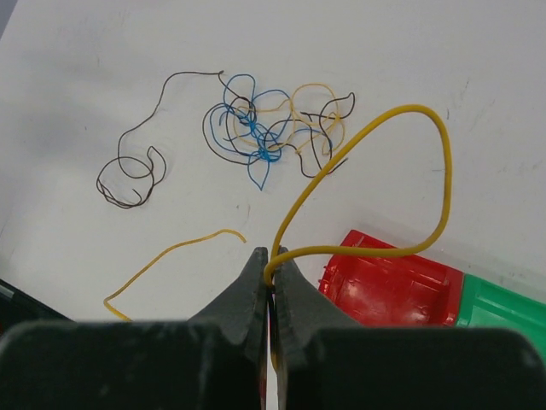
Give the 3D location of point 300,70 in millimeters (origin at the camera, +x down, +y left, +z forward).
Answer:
(-180, -37, 493)

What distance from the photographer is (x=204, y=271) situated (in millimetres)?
479

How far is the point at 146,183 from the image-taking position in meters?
0.53

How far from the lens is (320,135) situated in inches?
18.38

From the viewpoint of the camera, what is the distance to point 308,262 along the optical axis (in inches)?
17.37

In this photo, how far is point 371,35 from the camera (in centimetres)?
47.2

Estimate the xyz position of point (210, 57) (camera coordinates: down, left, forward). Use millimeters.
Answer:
(-216, 92, 543)

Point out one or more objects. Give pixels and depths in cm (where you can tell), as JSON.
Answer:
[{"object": "red bin", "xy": [400, 295], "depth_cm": 39.9}, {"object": "yellow wire", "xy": [415, 108]}]

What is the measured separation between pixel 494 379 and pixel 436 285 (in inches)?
14.35

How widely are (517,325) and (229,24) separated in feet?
1.73

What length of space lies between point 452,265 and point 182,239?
334 mm

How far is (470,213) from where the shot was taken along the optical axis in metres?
0.40

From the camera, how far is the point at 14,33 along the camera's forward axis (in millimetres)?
700

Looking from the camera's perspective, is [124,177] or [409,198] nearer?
[409,198]

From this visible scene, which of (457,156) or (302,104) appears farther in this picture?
(302,104)

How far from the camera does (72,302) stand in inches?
21.06

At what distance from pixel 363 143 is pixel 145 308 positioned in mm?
358

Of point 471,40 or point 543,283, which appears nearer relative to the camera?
point 543,283
